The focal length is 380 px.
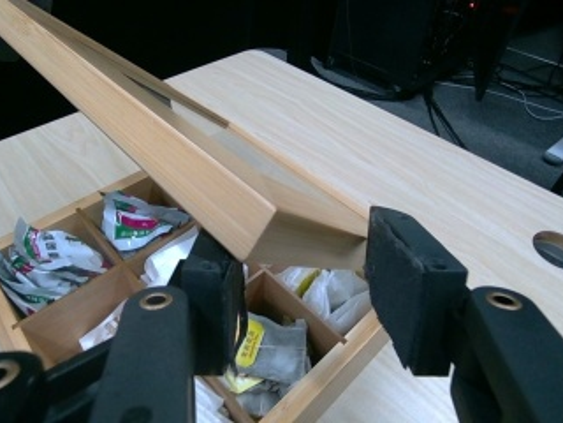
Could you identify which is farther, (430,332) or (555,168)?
(555,168)

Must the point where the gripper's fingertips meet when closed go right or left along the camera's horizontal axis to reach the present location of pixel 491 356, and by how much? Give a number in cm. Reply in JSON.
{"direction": "right", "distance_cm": 2.5}

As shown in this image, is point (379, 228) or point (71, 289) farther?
point (71, 289)

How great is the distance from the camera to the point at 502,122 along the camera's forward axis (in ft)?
5.601

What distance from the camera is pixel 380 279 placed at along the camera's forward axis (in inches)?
3.55

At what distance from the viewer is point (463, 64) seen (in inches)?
77.95

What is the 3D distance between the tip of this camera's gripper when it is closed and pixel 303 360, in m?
0.150

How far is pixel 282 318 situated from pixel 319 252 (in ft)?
0.606

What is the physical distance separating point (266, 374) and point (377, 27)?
1705 millimetres

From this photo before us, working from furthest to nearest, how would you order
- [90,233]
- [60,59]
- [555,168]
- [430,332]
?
[555,168] > [90,233] > [60,59] > [430,332]

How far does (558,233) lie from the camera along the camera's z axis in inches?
15.81

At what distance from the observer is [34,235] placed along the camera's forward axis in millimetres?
266

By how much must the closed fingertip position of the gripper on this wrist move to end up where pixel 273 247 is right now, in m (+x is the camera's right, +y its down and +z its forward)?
(-0.008, 0.001, -0.036)

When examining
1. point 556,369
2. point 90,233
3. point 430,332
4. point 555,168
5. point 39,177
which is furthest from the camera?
point 555,168

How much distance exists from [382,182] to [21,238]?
1.160 feet

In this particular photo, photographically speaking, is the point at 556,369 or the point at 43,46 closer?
the point at 556,369

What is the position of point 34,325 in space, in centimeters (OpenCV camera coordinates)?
(-15.4, 7.1, 23.2)

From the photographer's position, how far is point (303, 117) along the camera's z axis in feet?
1.742

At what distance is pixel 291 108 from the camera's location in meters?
0.547

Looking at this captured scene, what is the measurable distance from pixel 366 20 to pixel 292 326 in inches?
66.32

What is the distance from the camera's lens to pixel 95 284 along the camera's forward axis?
0.823 ft

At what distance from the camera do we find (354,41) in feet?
5.663

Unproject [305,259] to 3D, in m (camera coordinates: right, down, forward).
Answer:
(0.005, 0.011, 0.089)

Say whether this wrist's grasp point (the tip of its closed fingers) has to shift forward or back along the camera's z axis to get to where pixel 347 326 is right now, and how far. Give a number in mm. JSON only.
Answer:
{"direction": "forward", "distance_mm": 134}

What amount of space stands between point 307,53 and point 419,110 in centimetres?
56.7

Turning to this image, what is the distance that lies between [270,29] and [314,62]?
270mm

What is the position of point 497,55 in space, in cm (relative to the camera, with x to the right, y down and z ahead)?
(87.9, -63.6, 157.1)
